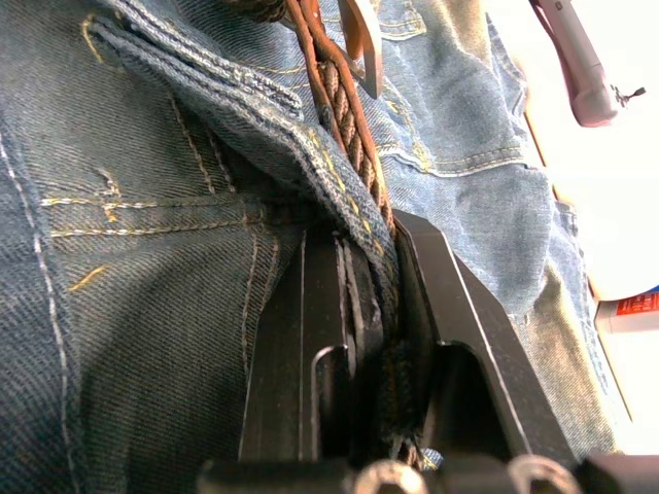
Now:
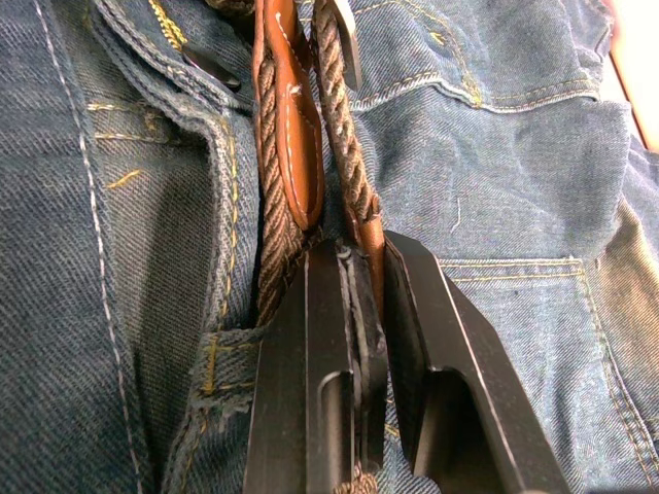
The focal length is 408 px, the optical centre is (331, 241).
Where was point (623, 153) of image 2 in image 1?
[548, 220]
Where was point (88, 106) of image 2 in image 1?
[42, 202]
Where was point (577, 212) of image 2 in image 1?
[509, 271]
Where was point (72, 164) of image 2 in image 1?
[26, 271]
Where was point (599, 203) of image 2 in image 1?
[528, 264]
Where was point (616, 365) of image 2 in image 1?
hidden
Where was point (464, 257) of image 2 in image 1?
hidden
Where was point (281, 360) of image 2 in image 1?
on the gripper
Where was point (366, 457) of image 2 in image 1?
on the gripper
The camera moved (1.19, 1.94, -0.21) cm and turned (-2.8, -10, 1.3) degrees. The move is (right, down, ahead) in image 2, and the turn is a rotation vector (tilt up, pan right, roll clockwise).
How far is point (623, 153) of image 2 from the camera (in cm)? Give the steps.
In image 1: (548, 220)
Lens distortion: small
Without the rotation = (548, 220) rotated by (2.8, 10, -1.3) degrees = (650, 190)
Parallax in y = 190 - 153 = 37 px
Pixels from centre = 190 - 241 = -51 px
Depth = (focal length · move down - pixels from centre · move ahead) / parallax = (408 · 1.94 - (-51) · (-0.21)) / 37 = (791.52 - 10.71) / 37 = 780.81 / 37 = 21.1 cm
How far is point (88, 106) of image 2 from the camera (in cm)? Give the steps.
In image 1: (42, 202)
Lens distortion: small
Without the rotation = (42, 202) rotated by (2.8, 10, -1.3) degrees = (136, 192)
Parallax in y = 192 - 106 = 86 px
Pixels from centre = 192 - 241 = -49 px
Depth = (focal length · move down - pixels from centre · move ahead) / parallax = (408 · 1.94 - (-49) · (-0.21)) / 86 = (791.52 - 10.29) / 86 = 781.23 / 86 = 9.1 cm
